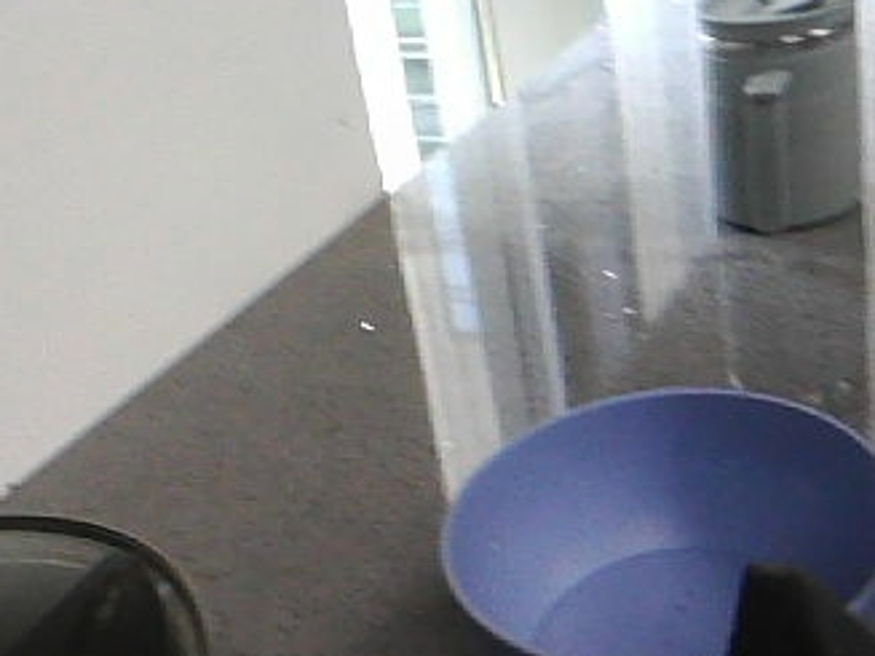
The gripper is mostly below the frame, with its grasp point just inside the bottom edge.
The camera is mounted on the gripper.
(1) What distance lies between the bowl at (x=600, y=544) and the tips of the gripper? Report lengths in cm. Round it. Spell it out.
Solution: thirty-seven centimetres
